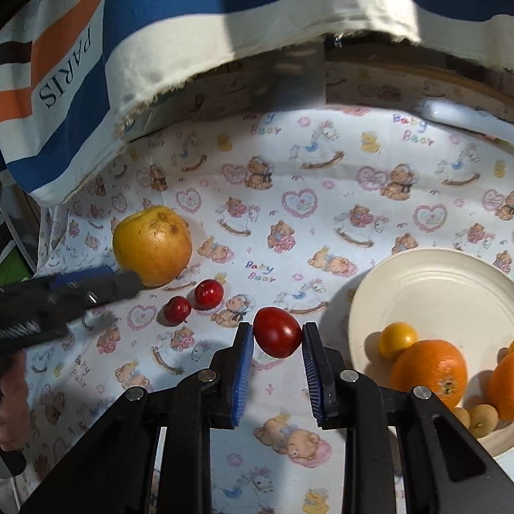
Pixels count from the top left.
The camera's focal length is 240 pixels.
<question>Compared with 0.01 meters, is the red tomato at 278,332 wider? Answer in JSON.</question>
<answer>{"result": true}</answer>
<question>For reaching the red tomato at 278,332, does the big yellow apple go up or down in the picture? Answer in JSON.</question>
<answer>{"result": "down"}</answer>
<question>To reach the red tomato at 278,332, which way would the big yellow apple need to slide across the image, right or left? Answer in JSON.</question>
<answer>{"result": "right"}</answer>
<question>For the cream plate at 435,285 to reach the red tomato at 278,332, which depth direction relative to the camera is needed: farther or closer? Answer in JSON.</question>
<answer>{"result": "closer"}</answer>
<question>Picture the camera frozen in place: which way must the cream plate at 435,285 move to reach the horizontal centre of the image? Answer in JSON.</question>
<answer>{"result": "left"}</answer>
<question>in terms of distance from the camera, is the red tomato at 278,332 farther or closer than the big yellow apple? Answer in JSON.</question>
<answer>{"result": "closer"}</answer>
